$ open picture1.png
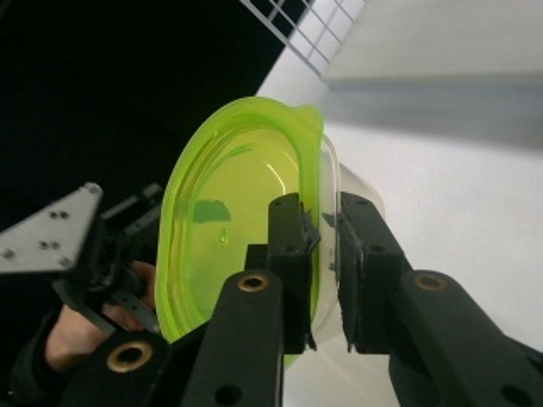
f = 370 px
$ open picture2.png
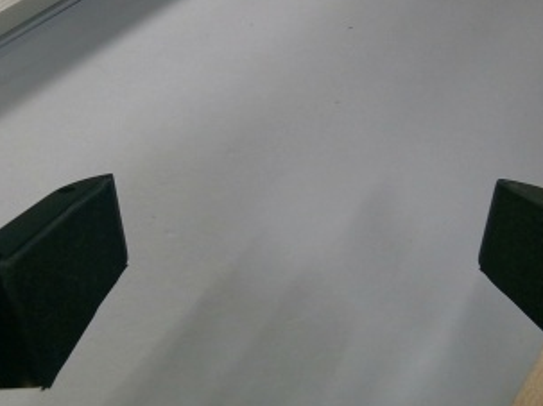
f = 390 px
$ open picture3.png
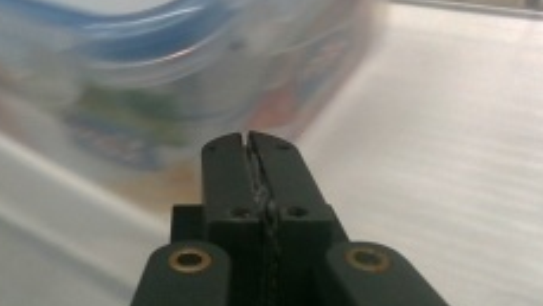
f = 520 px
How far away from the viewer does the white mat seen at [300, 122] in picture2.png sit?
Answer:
171 millimetres.
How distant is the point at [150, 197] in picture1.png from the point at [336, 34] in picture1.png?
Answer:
265 millimetres.
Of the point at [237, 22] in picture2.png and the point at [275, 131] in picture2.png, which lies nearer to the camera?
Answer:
The point at [275, 131] in picture2.png.
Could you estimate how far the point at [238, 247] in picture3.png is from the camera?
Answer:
83 millimetres.
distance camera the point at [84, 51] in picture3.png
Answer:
120 millimetres.
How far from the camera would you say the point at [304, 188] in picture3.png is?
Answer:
92 millimetres.
